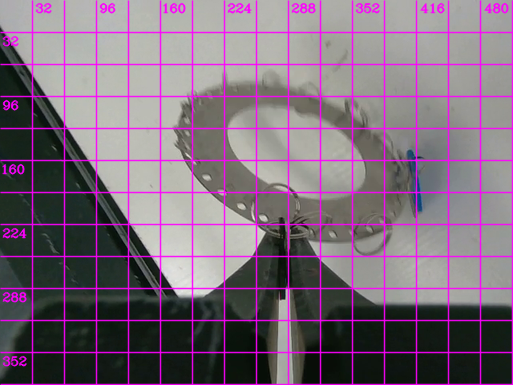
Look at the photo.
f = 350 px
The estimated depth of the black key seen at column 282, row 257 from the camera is 11.3 cm.
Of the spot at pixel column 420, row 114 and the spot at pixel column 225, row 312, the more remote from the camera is the spot at pixel column 420, row 114.
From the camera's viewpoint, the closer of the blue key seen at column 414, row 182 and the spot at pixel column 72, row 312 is the spot at pixel column 72, row 312.
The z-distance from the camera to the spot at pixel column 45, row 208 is 36.6 cm.
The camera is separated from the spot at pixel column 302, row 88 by 26.3 cm.
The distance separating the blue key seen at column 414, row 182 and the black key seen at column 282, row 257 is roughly 16.3 cm.
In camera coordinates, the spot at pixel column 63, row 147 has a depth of 35.2 cm.
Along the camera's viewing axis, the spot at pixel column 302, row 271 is 9.5 cm out.
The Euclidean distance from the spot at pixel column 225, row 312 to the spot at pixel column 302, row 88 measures 24.9 cm.
